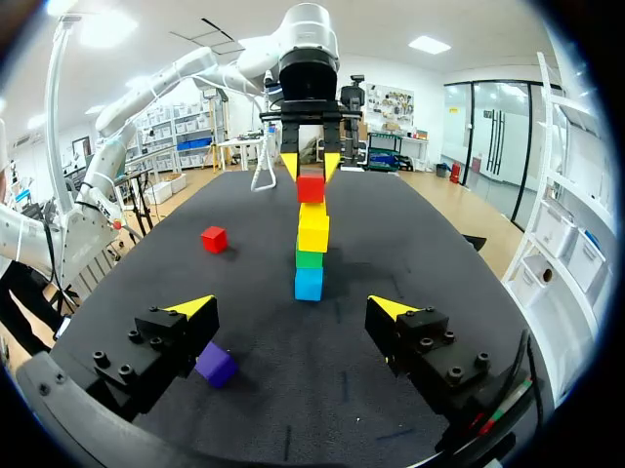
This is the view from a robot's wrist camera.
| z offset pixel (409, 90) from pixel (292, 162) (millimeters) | 3169 |
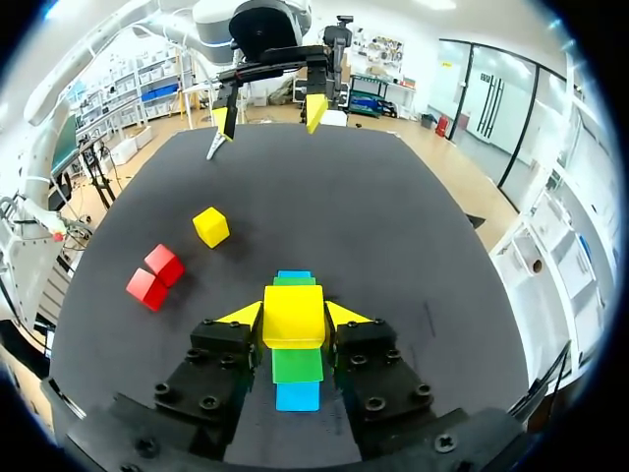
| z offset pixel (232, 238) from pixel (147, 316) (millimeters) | 82 |
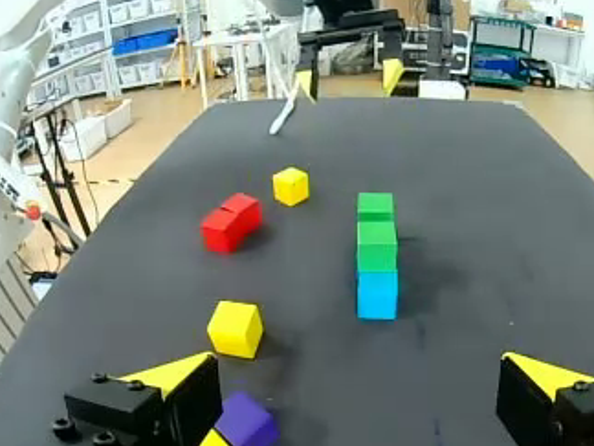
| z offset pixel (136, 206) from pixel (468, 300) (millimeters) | 192 |
